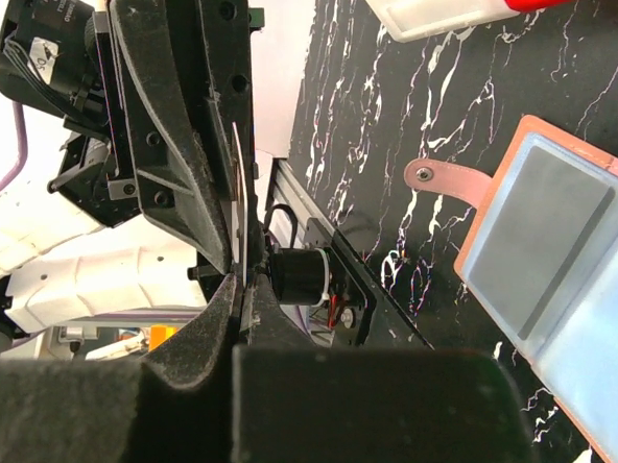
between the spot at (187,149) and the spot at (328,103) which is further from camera the spot at (328,103)
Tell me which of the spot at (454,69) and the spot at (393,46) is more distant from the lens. the spot at (393,46)
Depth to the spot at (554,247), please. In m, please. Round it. 0.22 m
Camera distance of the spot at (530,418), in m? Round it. 0.03 m
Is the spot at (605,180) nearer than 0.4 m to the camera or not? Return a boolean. true
